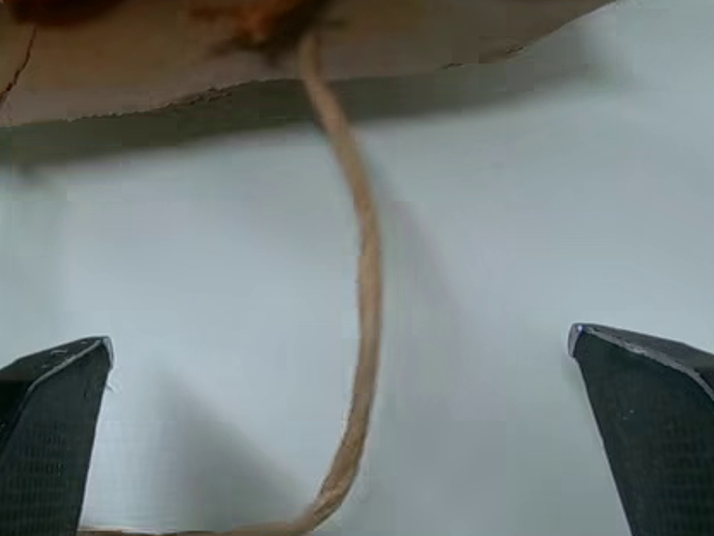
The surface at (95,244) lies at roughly 14.3 centimeters from the camera.
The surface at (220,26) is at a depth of 15.3 centimeters.
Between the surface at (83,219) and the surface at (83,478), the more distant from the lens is the surface at (83,219).
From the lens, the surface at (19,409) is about 6.7 centimeters away.
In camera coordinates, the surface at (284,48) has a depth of 15.0 centimeters.
